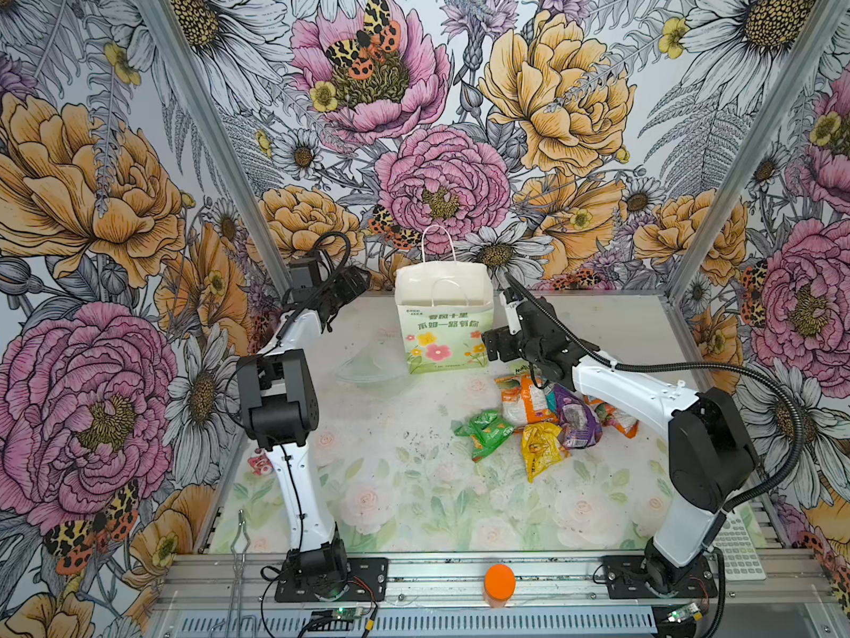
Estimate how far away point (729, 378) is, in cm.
102.5
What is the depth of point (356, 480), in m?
0.879
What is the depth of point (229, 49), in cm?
78.7
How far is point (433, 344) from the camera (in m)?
0.957
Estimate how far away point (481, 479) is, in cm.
88.1
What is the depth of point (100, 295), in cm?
62.4
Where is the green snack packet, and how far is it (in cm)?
(487, 431), 87.2 cm
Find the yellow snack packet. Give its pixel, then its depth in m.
(543, 449), 0.853 m
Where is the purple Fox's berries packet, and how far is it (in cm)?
(579, 427), 88.6 cm
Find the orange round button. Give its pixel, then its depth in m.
(500, 580), 0.678 m
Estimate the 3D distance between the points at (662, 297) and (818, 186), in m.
0.528
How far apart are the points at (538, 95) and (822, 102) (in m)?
0.531
